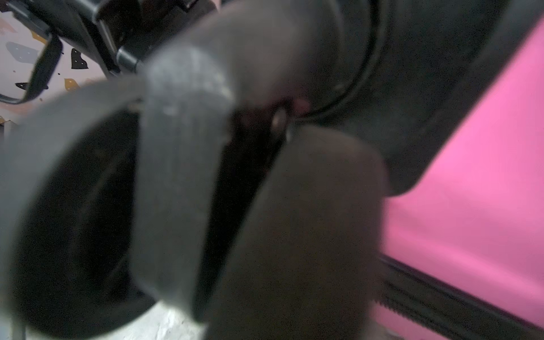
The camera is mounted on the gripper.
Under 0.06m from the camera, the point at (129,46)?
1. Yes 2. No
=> 2
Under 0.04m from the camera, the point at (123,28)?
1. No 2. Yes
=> 1
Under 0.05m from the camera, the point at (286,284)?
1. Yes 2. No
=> 1
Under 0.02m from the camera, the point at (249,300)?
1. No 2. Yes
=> 1
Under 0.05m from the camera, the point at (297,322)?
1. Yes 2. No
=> 1
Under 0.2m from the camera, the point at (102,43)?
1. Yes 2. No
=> 1
